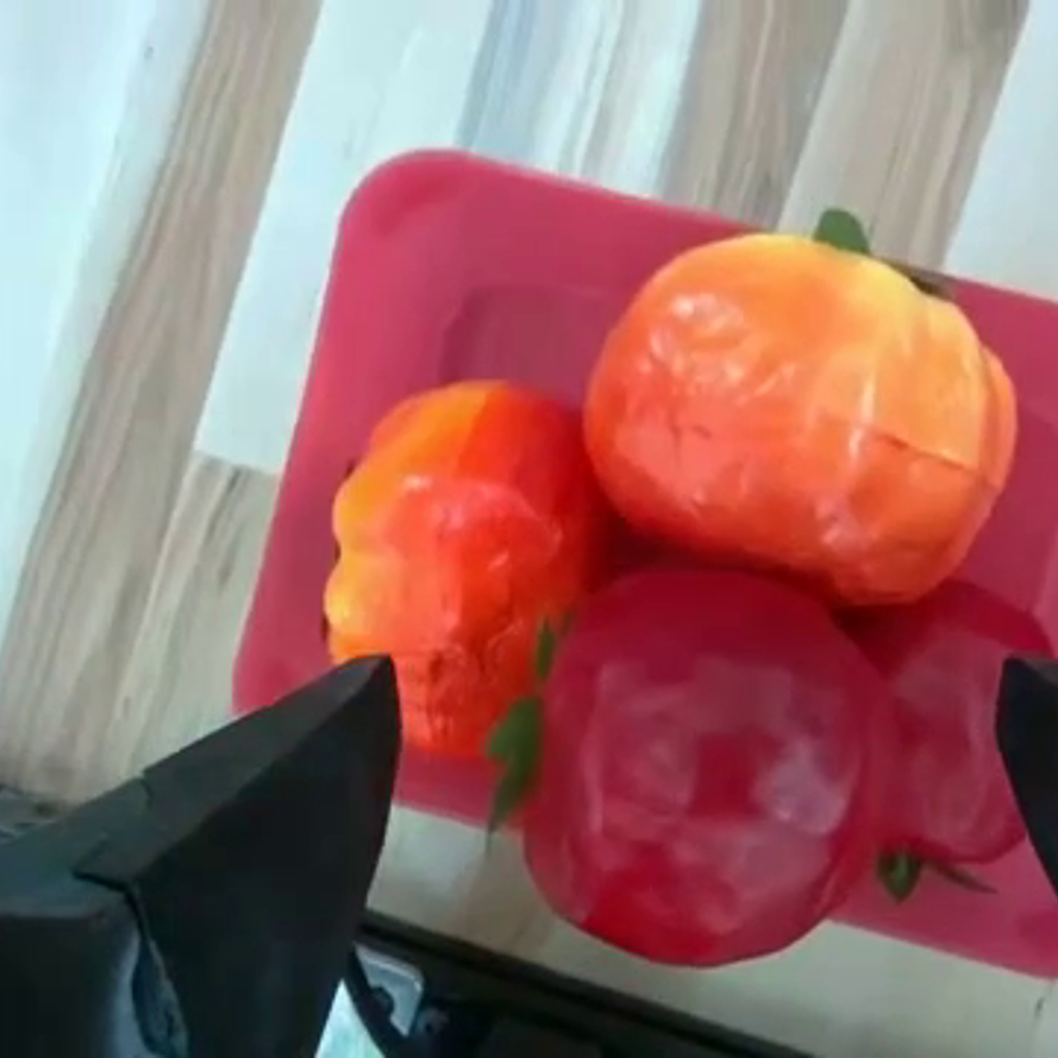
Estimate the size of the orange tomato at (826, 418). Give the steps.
Physical span ≈ 7.4 cm
Edges: (606, 343), (1004, 480)
Apparent span = sqrt((1004 - 606)^2 + (480 - 343)^2) = 421 px
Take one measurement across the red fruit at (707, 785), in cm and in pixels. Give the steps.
Physical span ≈ 5.9 cm
Edges: (680, 961), (741, 575)
Apparent span = sqrt((741 - 680)^2 + (961 - 575)^2) = 391 px
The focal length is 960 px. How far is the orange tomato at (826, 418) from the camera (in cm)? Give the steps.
Distance from the camera = focal length * physical span / apparent span = 960 * 7.4 / 421 = 16.9 cm
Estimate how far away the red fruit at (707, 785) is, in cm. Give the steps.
Distance from the camera = focal length * physical span / apparent span = 960 * 5.9 / 391 = 14.5 cm
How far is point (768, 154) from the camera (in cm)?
24.8
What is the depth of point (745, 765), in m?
0.135
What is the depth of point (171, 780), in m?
0.074
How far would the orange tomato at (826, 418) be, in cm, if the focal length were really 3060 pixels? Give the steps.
Distance from the camera = focal length * physical span / apparent span = 3060 * 7.4 / 421 = 53.8 cm
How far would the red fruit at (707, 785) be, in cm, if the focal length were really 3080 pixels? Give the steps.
Distance from the camera = focal length * physical span / apparent span = 3080 * 5.9 / 391 = 46.5 cm
